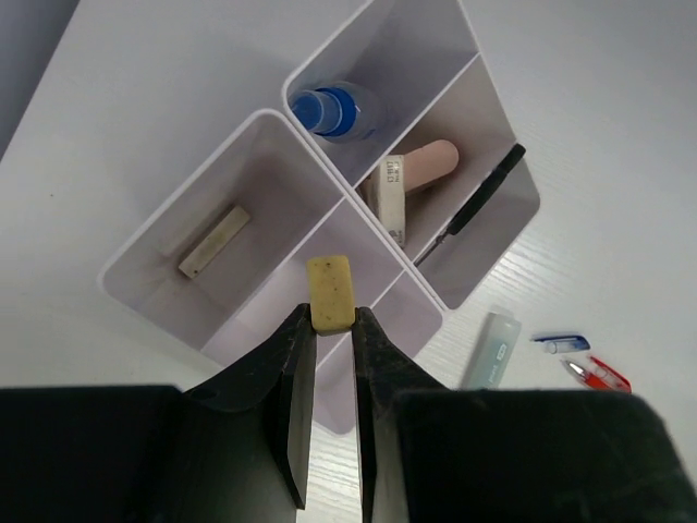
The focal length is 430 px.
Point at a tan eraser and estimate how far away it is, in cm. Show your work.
Location: (437, 158)
Edge pixels: (421, 148), (435, 179)
Size in the image = √((435 - 421)² + (179 - 148)²) = 34 px
Physical size ≈ 2.1 cm
Depth = focal length × physical size / size in the image = 430 × 2.1 / 34 = 26.6 cm
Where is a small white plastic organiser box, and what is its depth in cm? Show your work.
Location: (410, 49)
Edge pixels: (211, 357), (489, 76)
Size in the image = √((489 - 211)² + (357 - 76)²) = 395 px
Physical size ≈ 18.9 cm
Depth = focal length × physical size / size in the image = 430 × 18.9 / 395 = 20.6 cm
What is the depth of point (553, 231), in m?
0.344
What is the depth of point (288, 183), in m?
0.277
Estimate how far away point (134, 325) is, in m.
0.278
